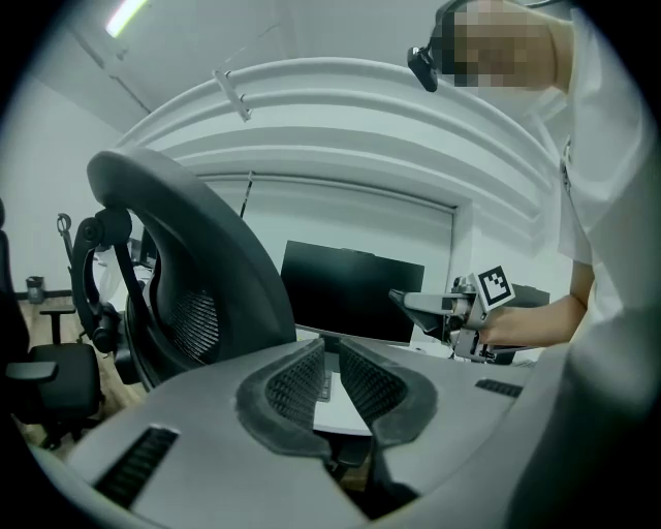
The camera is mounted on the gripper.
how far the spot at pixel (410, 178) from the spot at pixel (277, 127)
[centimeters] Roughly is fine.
around 104 centimeters

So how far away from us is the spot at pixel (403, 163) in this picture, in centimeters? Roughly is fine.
around 96 centimeters

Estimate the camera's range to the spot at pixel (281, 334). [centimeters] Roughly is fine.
around 10 centimeters

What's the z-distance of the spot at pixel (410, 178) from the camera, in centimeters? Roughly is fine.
around 94 centimeters

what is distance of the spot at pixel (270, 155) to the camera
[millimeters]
around 1003 millimeters

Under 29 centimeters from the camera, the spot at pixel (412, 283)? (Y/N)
N

